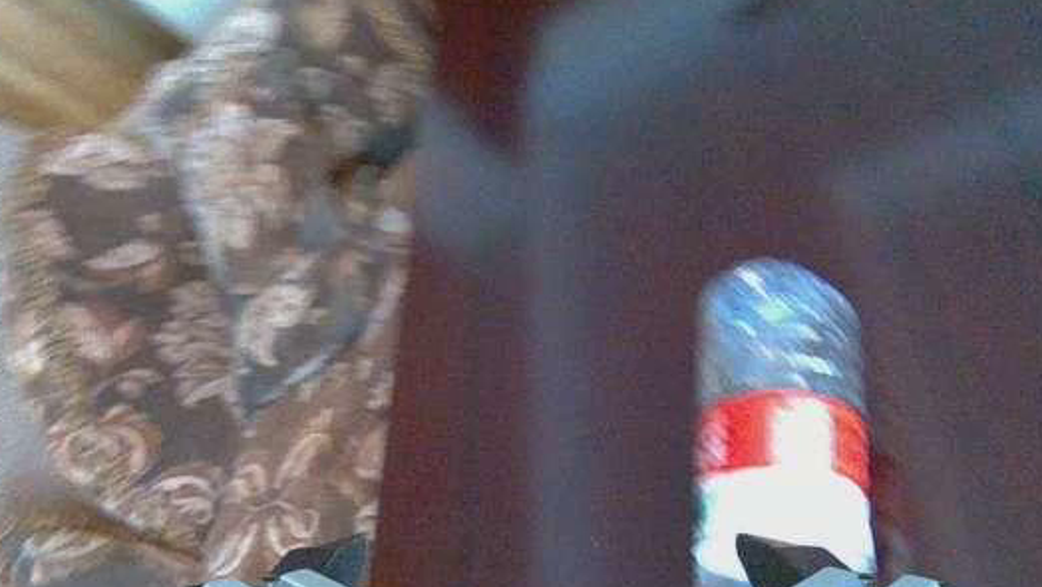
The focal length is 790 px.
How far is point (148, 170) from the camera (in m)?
1.499
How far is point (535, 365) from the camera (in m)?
0.462
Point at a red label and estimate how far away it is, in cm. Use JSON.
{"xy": [756, 428], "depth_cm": 29.1}
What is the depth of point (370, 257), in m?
1.319
